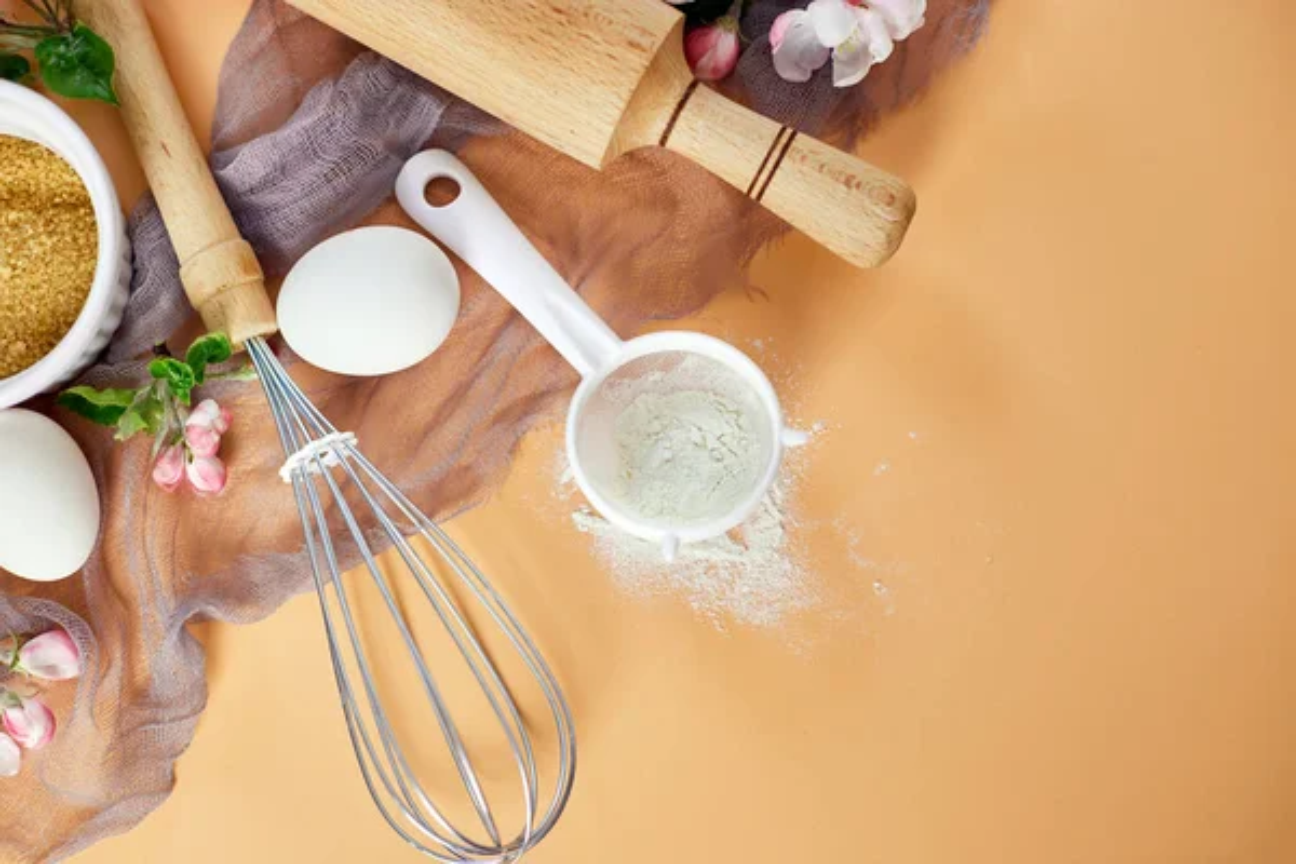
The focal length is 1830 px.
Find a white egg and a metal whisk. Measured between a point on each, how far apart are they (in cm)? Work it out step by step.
White egg: at (370, 301), depth: about 55.1 cm
Metal whisk: at (342, 629), depth: about 60.6 cm
Gap in the image plane: about 10.6 cm
Depth gap = 60.6 - 55.1 = 5.5 cm
Total distance = sqrt(gap in the image plane^2 + depth gap^2) = sqrt(10.6^2 + 5.5^2) = 11.9 cm
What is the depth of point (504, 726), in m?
0.59
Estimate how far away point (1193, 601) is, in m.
0.60
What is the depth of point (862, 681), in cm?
60.0
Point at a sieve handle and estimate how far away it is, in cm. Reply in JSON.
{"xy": [506, 260], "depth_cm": 57.8}
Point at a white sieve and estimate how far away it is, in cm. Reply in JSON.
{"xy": [625, 385], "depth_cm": 58.2}
